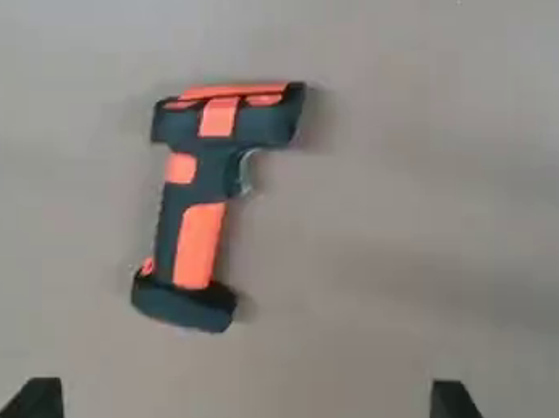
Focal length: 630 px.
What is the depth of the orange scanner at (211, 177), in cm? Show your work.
True size ≈ 17.5 cm
Endpoints: (175, 323), (234, 86)
Size in pixels = √((234 - 175)² + (323 - 86)²) = 244 px
Depth = focal length × true size / size in pixels = 630 × 17.5 / 244 = 45.2 cm
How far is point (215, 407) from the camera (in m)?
0.514
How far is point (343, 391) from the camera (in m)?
0.501
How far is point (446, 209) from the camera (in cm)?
46.9
